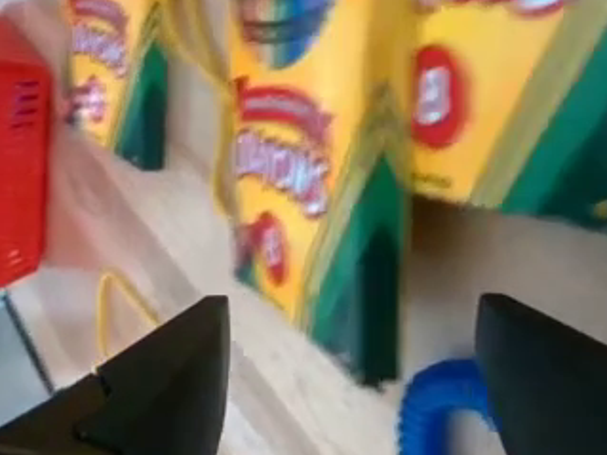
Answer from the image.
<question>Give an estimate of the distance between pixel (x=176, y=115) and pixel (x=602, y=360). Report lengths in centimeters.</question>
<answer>16.7 cm</answer>
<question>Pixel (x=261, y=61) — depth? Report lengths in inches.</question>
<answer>5.6 in</answer>
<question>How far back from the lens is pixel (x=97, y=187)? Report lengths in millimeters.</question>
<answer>275 mm</answer>
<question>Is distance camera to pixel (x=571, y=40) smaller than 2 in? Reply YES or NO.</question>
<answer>NO</answer>
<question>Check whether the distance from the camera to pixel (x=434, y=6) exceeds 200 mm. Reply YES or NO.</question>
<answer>NO</answer>
